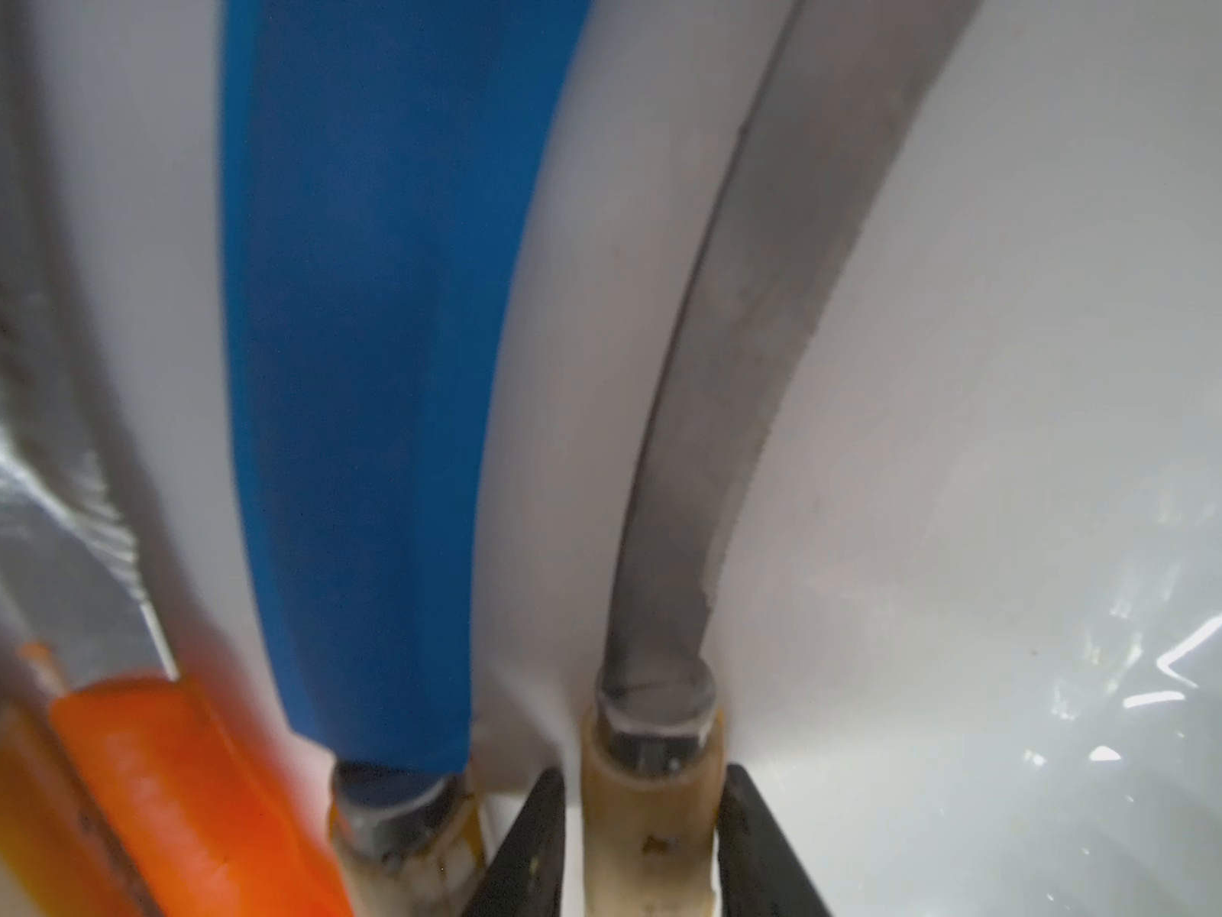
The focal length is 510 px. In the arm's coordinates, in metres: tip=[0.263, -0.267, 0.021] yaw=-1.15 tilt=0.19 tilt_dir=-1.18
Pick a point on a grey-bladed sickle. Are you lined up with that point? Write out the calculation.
Grey-bladed sickle: at (54, 552)
Spot straight below the gripper: (609, 775)
Offset right in the picture ~ -0.065 m
Offset up in the picture ~ 0.055 m
Picture right, in the arm's axes = (cos(yaw), sin(yaw)) = (cos(-1.15), sin(-1.15)) = (0.408, -0.913)
Picture up, in the arm's axes = (-sin(yaw), cos(yaw)) = (0.913, 0.408)
Move = offset right * picture right + offset up * picture up = -0.065 * (0.408, -0.913) + 0.055 * (0.913, 0.408) = (0.024, 0.082) m
New position = tip + move = (0.263, -0.267) + (0.024, 0.082) = (0.287, -0.185) m
Distance to move = sqrt(0.024**2 + 0.082**2) = 0.085 m
Lined up (within 0.02 m)? 0.085 >= 0.02, so no
